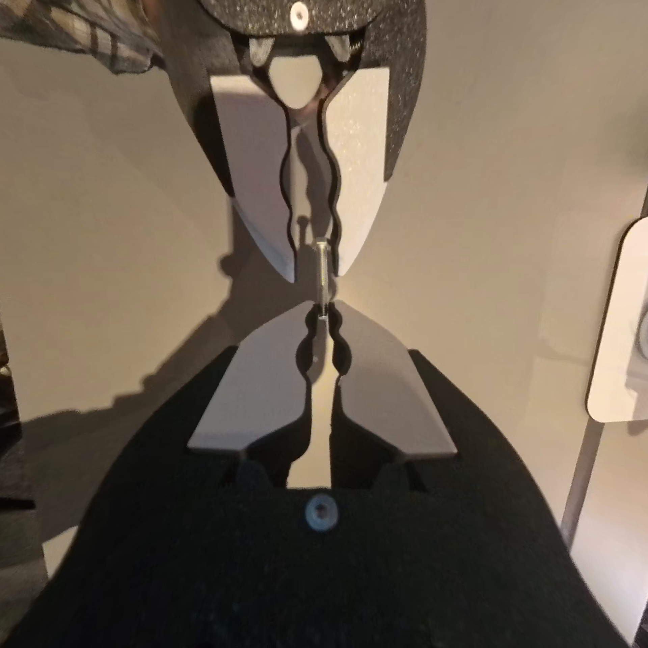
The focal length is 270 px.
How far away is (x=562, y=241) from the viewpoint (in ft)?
0.883

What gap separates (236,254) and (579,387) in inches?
15.52

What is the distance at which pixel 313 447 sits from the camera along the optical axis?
0.278m

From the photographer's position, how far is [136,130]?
0.672ft

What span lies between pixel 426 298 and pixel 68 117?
12.52 inches

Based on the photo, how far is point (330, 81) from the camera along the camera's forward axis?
0.396ft

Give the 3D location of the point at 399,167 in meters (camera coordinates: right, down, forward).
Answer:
(0.066, -0.135, 0.236)

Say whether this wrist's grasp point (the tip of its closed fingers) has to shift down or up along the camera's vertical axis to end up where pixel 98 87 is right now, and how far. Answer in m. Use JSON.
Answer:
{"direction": "up", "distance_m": 0.161}

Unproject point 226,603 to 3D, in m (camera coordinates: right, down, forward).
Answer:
(-0.014, 0.040, 0.039)

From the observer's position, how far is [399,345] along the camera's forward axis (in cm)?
9.7

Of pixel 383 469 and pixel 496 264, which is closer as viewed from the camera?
pixel 383 469

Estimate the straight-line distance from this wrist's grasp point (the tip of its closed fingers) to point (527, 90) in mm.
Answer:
279

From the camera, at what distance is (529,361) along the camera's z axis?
0.957 feet

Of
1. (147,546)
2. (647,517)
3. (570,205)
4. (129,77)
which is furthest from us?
(647,517)

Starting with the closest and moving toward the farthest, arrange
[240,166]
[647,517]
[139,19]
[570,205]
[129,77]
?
[240,166] → [139,19] → [129,77] → [570,205] → [647,517]

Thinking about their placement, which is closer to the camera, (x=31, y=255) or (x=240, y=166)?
(x=240, y=166)

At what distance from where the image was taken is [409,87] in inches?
4.32

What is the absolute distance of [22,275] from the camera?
214 mm

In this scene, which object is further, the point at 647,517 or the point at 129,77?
the point at 647,517

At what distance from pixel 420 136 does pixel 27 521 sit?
560 mm

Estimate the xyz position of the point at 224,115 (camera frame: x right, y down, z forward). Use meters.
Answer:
(-0.039, -0.081, 0.106)

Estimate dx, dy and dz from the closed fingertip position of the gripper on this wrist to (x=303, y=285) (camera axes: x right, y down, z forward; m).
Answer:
(-0.018, -0.025, 0.101)

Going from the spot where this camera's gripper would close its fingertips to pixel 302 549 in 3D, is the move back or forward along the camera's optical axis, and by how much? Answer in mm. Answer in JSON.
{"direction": "back", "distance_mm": 99}

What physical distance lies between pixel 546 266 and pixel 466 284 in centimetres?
8.7

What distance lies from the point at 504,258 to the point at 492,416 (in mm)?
171

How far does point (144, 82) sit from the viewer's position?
0.200 meters

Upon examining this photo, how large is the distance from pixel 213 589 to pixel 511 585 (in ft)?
0.148
